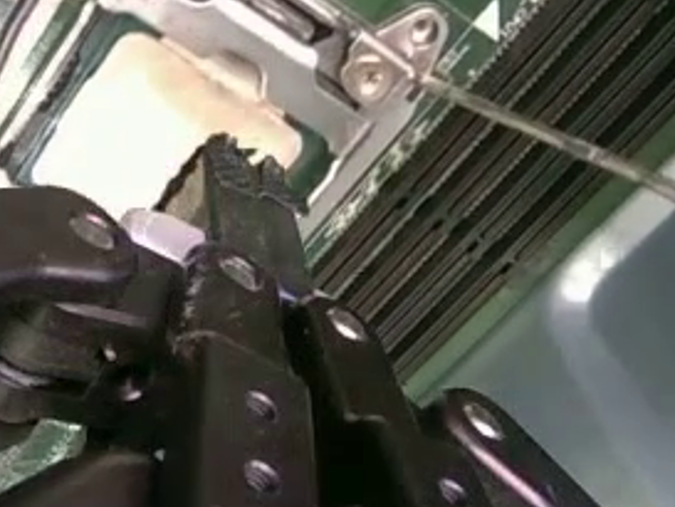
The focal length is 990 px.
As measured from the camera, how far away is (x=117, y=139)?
0.612 ft

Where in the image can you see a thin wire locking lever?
(562, 147)

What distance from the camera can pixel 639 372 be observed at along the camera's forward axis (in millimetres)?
205

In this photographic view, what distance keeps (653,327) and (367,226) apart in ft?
0.197

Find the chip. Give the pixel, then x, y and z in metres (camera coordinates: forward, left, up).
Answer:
(129, 115), at (0.184, 0.039, 0.026)

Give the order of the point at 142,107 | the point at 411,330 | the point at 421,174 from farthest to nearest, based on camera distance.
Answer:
the point at 411,330
the point at 421,174
the point at 142,107

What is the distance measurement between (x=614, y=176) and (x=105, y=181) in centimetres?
10.8

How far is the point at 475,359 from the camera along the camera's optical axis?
23.9 centimetres

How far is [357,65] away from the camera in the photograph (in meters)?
0.190

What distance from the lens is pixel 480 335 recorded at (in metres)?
0.237

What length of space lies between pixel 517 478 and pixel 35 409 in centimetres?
5.5

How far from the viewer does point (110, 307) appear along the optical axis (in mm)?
110

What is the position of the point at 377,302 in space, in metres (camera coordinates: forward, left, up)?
(0.226, -0.008, -0.011)

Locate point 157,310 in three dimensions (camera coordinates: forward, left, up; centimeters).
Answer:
(11.5, 2.1, -0.7)

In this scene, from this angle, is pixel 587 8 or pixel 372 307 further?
pixel 372 307

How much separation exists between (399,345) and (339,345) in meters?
0.112

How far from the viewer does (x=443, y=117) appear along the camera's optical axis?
0.205 metres

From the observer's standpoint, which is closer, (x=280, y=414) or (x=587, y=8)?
(x=280, y=414)

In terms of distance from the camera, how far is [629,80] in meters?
0.207
